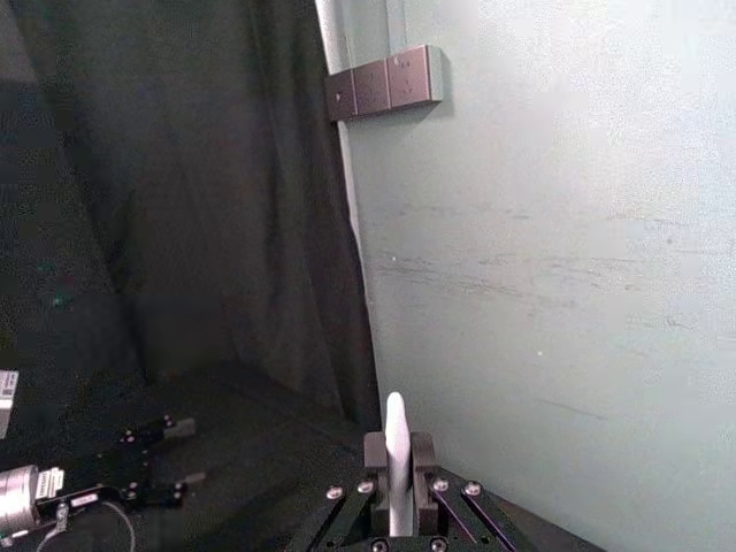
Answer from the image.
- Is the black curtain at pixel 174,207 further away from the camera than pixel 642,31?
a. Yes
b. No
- a
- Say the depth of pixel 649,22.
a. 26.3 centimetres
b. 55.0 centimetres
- b
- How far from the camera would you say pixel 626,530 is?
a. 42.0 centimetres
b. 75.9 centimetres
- b
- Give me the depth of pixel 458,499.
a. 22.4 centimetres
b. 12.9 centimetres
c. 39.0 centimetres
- b
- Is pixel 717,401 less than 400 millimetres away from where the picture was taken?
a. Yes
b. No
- b
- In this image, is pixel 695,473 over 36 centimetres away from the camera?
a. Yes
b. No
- a
